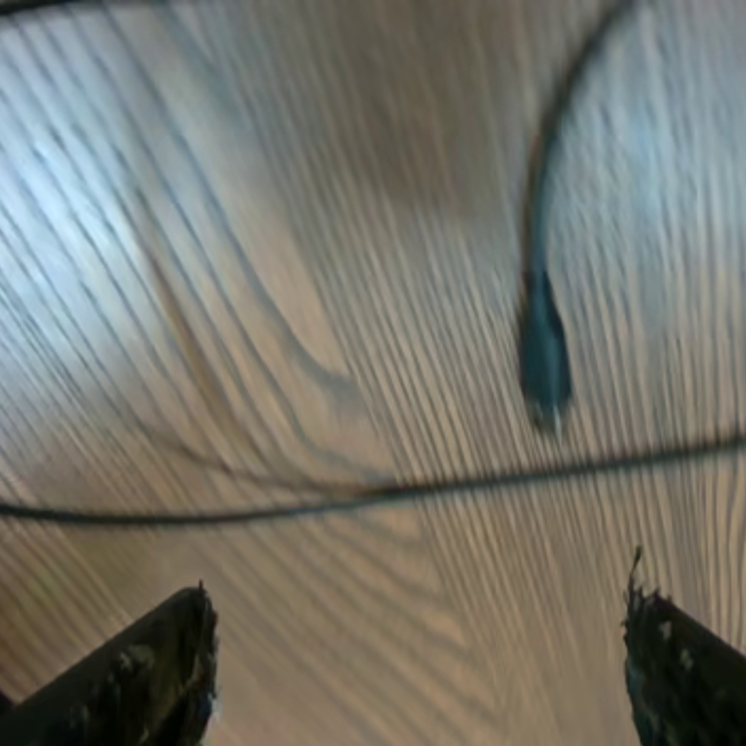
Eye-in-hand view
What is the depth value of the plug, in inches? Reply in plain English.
About 8 inches from the camera.
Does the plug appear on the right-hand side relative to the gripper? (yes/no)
yes
